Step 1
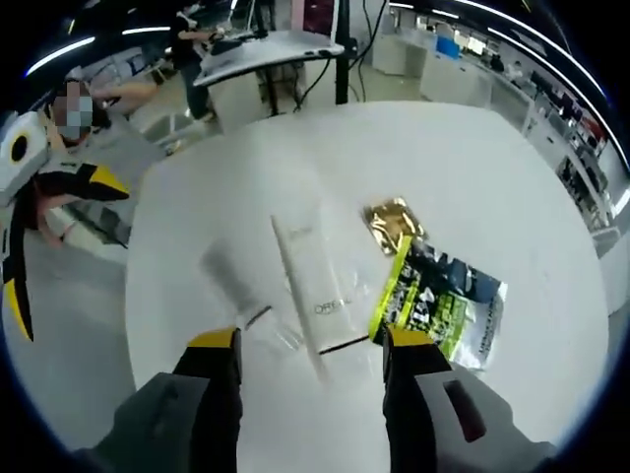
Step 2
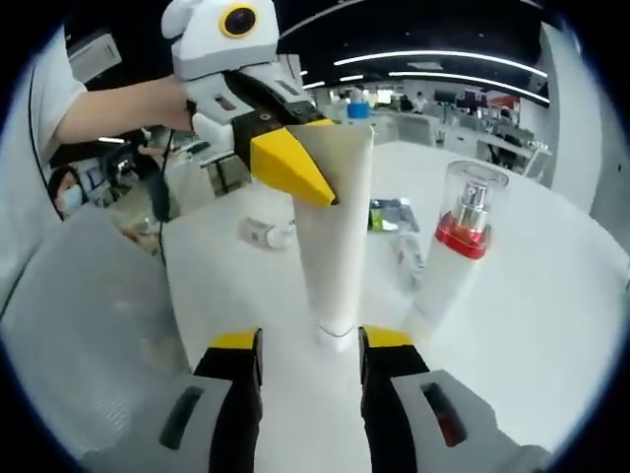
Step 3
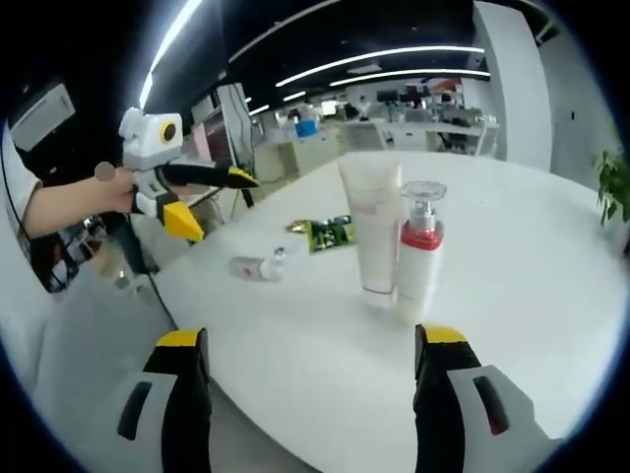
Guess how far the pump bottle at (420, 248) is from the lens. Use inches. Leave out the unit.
6.4
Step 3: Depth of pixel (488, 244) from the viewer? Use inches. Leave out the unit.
11.2
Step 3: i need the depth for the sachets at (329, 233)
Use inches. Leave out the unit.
17.6
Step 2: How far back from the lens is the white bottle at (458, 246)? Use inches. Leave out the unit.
4.0
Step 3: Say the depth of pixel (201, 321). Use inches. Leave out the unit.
12.0
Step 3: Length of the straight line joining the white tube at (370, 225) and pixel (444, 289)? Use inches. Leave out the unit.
6.5
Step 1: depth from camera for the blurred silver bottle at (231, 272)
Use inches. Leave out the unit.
8.1
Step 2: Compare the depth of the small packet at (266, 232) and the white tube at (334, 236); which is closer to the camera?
white tube
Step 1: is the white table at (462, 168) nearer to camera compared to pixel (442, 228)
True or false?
false
